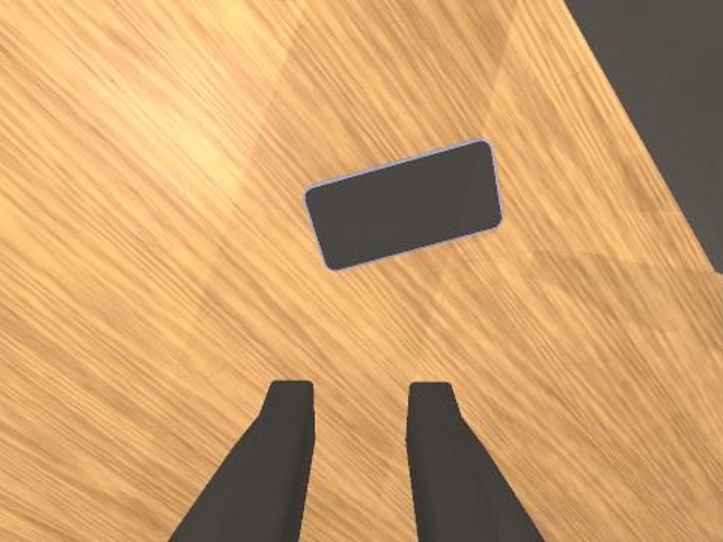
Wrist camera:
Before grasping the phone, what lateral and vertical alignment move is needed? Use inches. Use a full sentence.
Relative to where the gripper currently aims, the phone lies 1.3 inches right and 0.2 inches up.
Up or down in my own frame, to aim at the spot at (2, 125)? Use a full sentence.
As shown by the wrist cam, the gripper reaches the spot at (2, 125) in aim by moving up.
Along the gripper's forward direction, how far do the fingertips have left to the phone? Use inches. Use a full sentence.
The remaining forward travel before the fingers are even with the phone is 9.4 inches.
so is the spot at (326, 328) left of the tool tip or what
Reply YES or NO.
YES
